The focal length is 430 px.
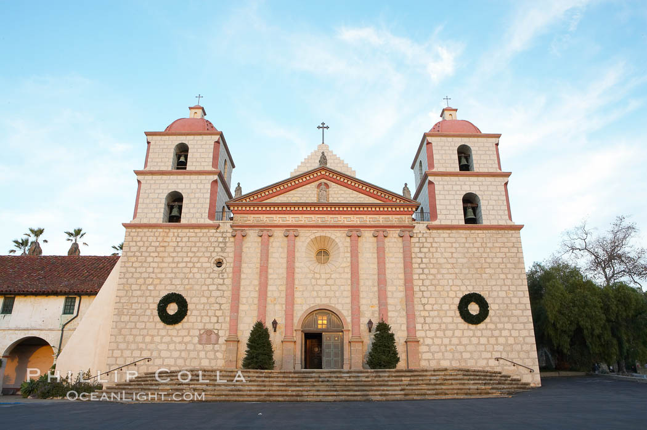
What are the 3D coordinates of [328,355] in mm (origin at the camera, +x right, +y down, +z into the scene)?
(254, 6792, 20844)

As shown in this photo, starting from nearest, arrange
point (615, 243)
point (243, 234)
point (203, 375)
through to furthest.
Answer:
point (203, 375) → point (243, 234) → point (615, 243)

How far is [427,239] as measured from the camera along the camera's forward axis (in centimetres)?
2247

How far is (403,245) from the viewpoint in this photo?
22.2 meters

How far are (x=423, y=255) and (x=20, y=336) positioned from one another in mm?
21555

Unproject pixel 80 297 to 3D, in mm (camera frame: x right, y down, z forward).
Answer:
(-13129, 4476, 23234)

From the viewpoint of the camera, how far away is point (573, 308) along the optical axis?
1021 inches

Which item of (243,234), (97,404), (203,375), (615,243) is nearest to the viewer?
(97,404)

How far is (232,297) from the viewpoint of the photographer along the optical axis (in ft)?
69.3

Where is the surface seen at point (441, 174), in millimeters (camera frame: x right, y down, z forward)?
(6480, -2250, 23625)

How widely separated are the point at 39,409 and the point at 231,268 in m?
9.67

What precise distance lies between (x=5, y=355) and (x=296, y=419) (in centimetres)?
1947

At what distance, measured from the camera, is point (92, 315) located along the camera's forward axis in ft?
68.5

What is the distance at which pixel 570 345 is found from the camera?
27.0m

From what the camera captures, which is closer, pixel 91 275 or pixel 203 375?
pixel 203 375

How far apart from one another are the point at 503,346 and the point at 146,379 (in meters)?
16.7

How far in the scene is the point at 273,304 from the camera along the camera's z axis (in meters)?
21.2

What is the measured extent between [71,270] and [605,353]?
104 ft

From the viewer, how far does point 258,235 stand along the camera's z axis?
22.4m

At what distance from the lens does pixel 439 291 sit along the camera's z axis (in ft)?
70.5

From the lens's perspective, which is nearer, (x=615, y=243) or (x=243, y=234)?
(x=243, y=234)

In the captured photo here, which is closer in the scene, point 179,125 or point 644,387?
point 644,387

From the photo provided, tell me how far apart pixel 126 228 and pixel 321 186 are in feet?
34.5
